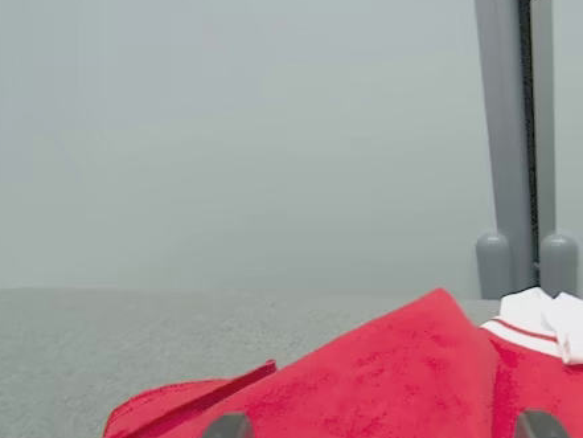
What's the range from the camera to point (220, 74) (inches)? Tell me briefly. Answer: 30.9 inches from the camera.
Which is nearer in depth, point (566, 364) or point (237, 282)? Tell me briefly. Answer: It's point (566, 364).
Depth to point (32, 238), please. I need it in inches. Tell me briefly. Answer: Estimated at 42.9 inches.
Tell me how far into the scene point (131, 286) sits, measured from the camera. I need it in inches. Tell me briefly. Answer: 41.0 inches.
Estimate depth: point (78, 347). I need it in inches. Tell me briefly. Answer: Point (78, 347) sits about 18.6 inches away.
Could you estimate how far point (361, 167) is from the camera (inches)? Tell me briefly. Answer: It's roughly 29.9 inches from the lens.
